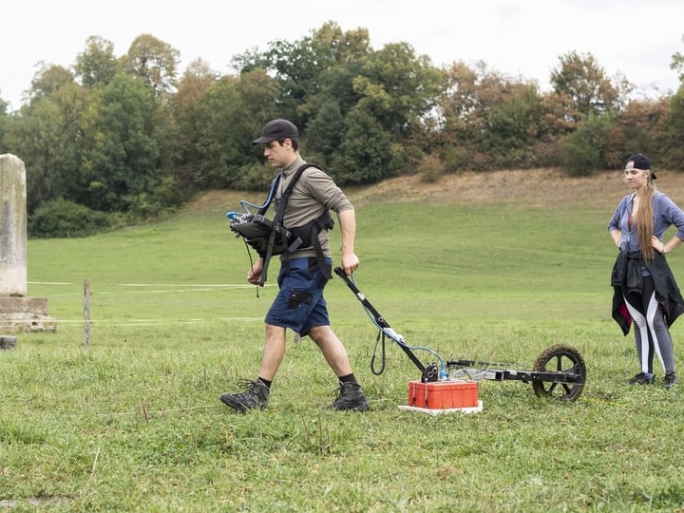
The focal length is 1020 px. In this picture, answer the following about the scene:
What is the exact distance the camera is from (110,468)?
5763mm

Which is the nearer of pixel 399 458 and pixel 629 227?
pixel 399 458

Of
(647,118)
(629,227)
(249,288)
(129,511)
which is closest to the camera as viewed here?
(129,511)

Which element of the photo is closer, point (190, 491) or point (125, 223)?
point (190, 491)

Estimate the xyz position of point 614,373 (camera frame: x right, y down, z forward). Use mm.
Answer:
(2681, 1156, 10143)

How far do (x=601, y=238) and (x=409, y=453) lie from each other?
48.0 metres

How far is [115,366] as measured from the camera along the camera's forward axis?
33.8ft

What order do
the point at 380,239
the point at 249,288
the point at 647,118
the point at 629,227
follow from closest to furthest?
the point at 629,227 < the point at 249,288 < the point at 380,239 < the point at 647,118

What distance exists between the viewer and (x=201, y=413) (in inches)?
300

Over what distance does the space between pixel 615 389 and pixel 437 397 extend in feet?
7.22

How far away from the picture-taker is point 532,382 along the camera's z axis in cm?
839

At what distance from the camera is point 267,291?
105 ft

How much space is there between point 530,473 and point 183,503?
1886mm

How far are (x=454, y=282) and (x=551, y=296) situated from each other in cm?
824

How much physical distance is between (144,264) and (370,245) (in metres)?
11.8

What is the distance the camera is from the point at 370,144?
74.5 m

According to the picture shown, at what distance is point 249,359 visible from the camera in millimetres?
11070

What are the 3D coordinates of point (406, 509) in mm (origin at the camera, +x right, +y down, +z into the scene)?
(300, 1185, 4803)

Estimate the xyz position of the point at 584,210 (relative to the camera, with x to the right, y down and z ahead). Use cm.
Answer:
(1409, -268, 5973)

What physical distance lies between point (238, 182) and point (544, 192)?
24.7 m

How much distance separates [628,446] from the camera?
6274 millimetres

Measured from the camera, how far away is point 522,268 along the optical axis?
1784 inches

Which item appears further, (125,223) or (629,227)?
(125,223)
